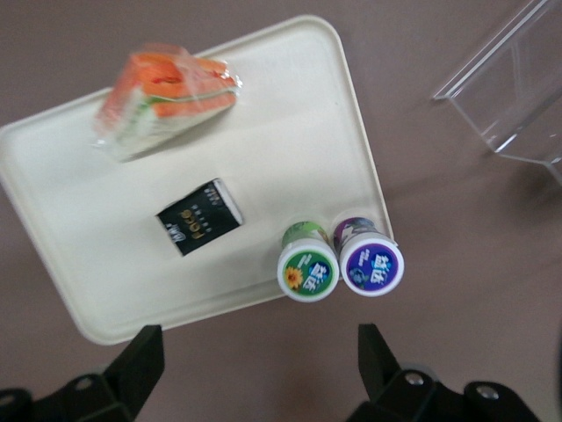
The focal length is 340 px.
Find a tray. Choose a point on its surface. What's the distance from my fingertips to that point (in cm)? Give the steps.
Where the fingertips would meet: pixel (263, 328), depth: about 15.5 cm
Tray: pixel (80, 291), depth: about 40.9 cm
Ahead = object depth - fingertip depth = 40.9 - 15.5 = 25.4 cm
Right of the fingertips: about -24.0 cm
Down from the fingertips: about 4.4 cm
Straight-line distance = sqrt(ahead^2 + right^2 + down^2) = sqrt(25.4^2 + (-24.0)^2 + 4.4^2) = 35.2 cm
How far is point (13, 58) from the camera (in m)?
0.349
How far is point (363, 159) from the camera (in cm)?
36.1
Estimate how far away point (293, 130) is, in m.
0.356
